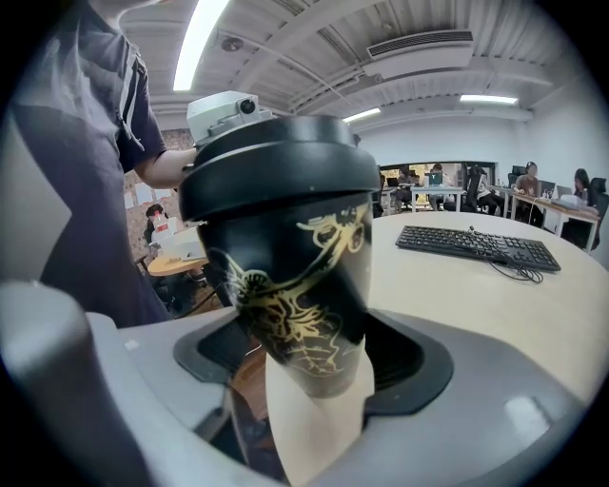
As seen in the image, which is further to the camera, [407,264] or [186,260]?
[186,260]

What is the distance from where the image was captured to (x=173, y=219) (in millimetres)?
1525

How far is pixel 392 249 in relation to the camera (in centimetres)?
34.0

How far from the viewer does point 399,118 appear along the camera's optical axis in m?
2.49

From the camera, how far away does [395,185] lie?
123.06 inches

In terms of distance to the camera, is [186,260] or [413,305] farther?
[186,260]

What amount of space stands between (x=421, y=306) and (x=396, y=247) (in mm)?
205

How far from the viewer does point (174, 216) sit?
1.65 meters

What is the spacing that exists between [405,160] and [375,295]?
452.7 centimetres

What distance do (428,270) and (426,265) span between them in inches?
0.74

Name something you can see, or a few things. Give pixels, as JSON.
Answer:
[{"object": "travel cup", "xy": [284, 277]}]

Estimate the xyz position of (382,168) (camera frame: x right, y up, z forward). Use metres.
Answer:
(2.178, 2.071, 3.666)

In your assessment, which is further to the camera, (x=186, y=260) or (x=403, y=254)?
(x=186, y=260)

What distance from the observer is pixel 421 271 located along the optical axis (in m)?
0.23

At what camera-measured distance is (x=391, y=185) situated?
3.12 meters

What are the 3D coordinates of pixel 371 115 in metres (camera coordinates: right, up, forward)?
(1.665, 3.223, 2.844)

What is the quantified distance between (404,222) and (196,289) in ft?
8.20

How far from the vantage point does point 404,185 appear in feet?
9.99
